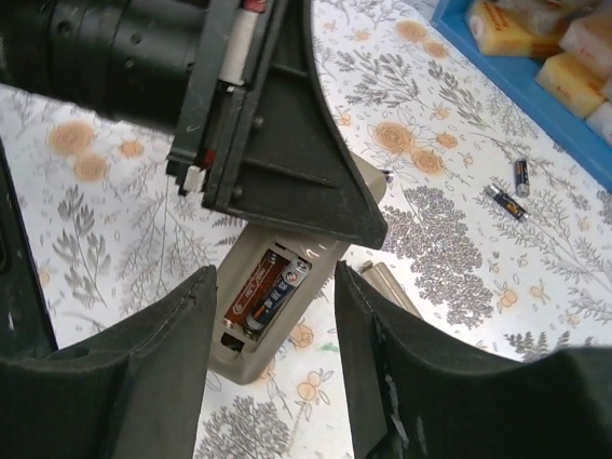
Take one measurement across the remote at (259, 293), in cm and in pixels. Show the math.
Actual size ≈ 4.7 cm
Edge pixels: (220, 267), (299, 319)
Size in pixels = sqrt((299 - 220)^2 + (319 - 267)^2) = 95 px
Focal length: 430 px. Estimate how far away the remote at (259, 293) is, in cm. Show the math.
Depth = focal length * actual size / size in pixels = 430 * 4.7 / 95 = 21.3 cm
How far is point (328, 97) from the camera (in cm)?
43.7
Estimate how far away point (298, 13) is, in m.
0.162
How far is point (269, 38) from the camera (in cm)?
15.7
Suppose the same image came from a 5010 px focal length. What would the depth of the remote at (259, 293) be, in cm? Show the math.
Depth = focal length * actual size / size in pixels = 5010 * 4.7 / 95 = 247.9 cm
